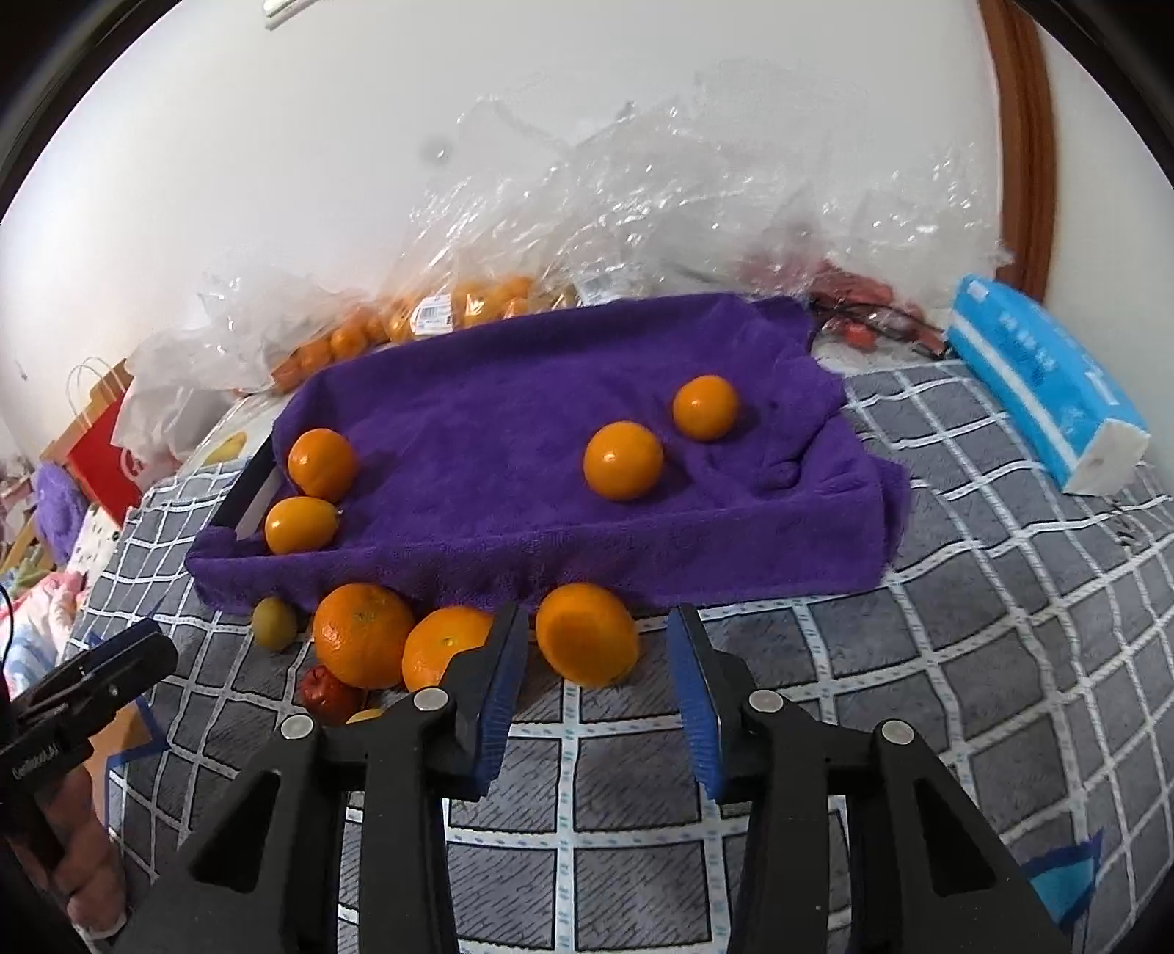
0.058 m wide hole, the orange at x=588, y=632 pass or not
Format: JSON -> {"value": true}
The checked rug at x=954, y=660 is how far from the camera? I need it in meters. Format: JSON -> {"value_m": 0.114}
